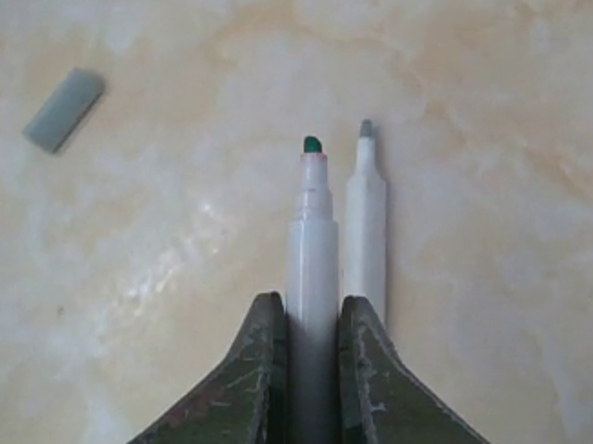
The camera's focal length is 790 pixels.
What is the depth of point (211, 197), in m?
0.263
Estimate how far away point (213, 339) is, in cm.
25.0
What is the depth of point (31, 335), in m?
0.265
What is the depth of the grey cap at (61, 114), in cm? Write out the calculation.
Real span ~ 3.3 cm
Edges: (37, 146), (95, 71)
Span in the image = sqrt((95 - 37)**2 + (146 - 71)**2) = 95 px
Depth = focal length * real span / span in the image = 790 * 3.3 / 95 = 27.4 cm
